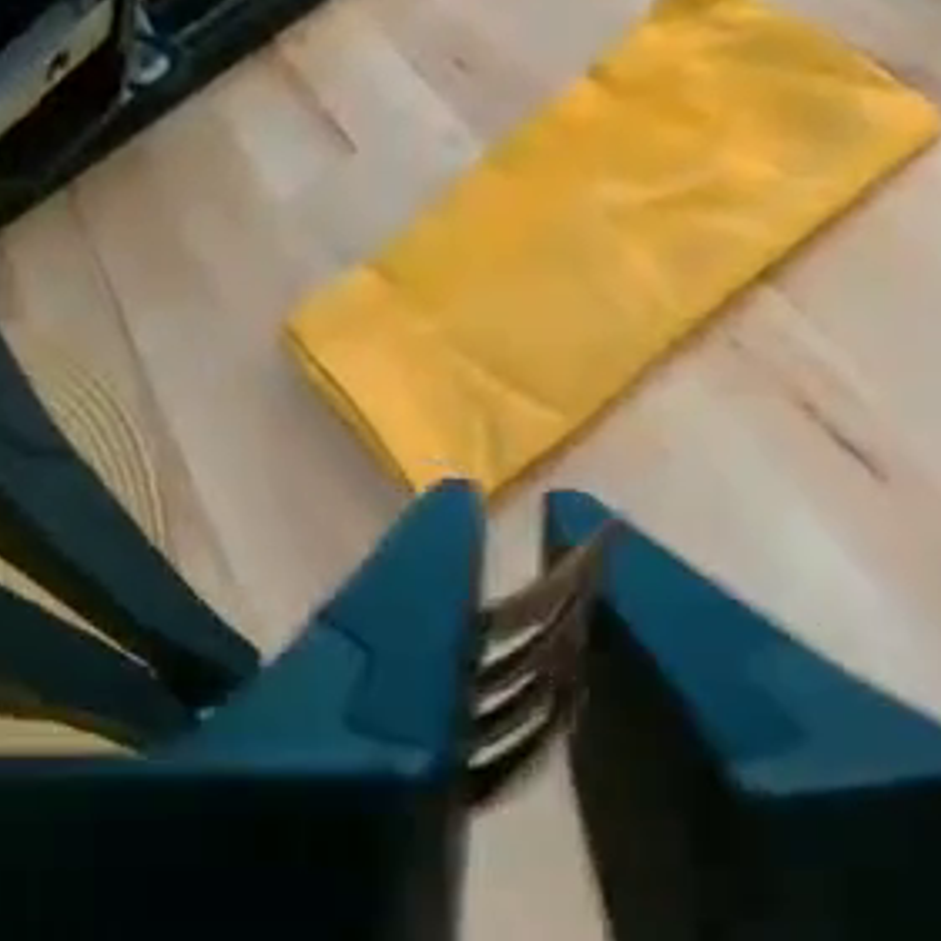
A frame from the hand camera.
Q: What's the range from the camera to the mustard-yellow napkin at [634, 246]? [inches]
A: 16 in
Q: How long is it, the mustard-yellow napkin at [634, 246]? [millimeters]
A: 232 mm
